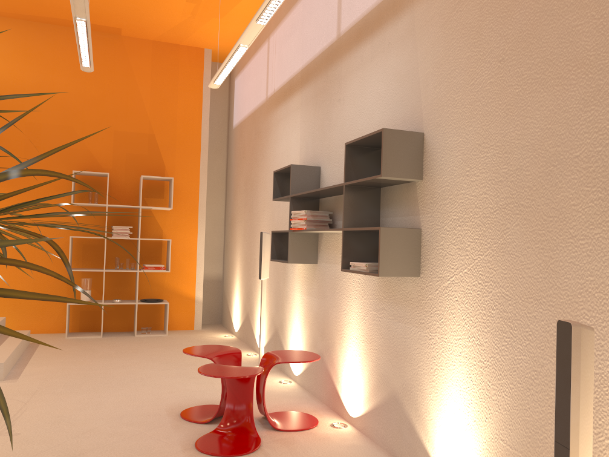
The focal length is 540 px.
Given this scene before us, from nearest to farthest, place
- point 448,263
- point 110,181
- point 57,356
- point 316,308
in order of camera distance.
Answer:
point 448,263 → point 316,308 → point 57,356 → point 110,181

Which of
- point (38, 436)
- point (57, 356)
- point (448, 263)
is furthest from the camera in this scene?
point (57, 356)

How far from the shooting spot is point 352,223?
3302 mm

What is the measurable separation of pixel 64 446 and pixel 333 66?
3182 millimetres

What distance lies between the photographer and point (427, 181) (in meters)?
2.89

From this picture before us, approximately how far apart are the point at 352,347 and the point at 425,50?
1.96 meters

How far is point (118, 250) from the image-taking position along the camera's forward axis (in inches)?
274

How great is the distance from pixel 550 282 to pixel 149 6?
5598 millimetres

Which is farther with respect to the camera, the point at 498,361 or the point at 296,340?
the point at 296,340

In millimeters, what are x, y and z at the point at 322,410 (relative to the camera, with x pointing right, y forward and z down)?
(129, 3938, 1334)

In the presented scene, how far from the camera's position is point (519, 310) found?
7.25 ft

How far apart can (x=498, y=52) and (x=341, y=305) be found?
2.08m

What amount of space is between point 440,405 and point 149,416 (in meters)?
2.04

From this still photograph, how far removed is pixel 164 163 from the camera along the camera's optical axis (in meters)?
7.17

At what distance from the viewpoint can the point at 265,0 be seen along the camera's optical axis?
11.7 ft

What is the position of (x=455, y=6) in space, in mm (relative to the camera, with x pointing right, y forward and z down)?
(762, 2714, -1120)

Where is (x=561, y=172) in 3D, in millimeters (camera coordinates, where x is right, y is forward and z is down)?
(975, 2032, -213)

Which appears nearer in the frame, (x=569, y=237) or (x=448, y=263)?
(x=569, y=237)

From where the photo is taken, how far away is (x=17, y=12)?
6.39 m

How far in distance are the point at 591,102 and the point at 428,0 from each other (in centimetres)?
135

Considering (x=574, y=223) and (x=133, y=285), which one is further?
(x=133, y=285)

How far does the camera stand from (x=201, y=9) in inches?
242

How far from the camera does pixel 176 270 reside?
7.20m
